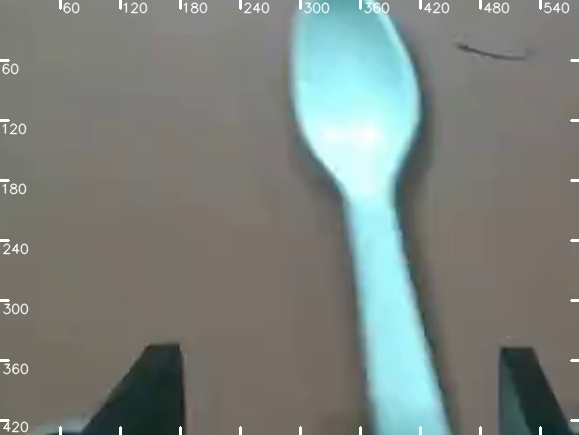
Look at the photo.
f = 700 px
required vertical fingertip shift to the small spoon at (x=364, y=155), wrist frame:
1.7 in up.
